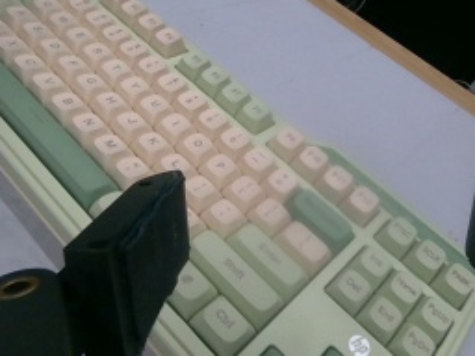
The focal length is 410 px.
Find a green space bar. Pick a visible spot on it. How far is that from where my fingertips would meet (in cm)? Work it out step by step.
Where the fingertips would meet: at (328, 207), depth ≈ 11.2 cm
Green space bar: at (54, 147), depth ≈ 19.5 cm
Ahead = object depth − fingertip depth = 19.5 − 11.2 = 8.3 cm
Right of the fingertips ≈ -12.6 cm
Down from the fingertips ≈ -2.4 cm
Total distance = √(ahead² + right² + down²) = √(8.3² + (-12.6)² + (-2.4)²) = 15.3 cm
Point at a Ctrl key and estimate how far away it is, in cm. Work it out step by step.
Position in the image: (221, 327)
Edges: (204, 310), (242, 348)
Apparent span = √((242 − 204)² + (348 − 310)²) = 54 px
Real span ≈ 2.2 cm
Distance = focal length × real span / apparent span = 410 × 2.2 / 54 = 16.7 cm
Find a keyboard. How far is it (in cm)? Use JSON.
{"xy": [321, 306], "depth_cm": 18.8}
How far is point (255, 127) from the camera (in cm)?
24.6
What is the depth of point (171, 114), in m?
0.23
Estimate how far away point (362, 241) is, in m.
0.22
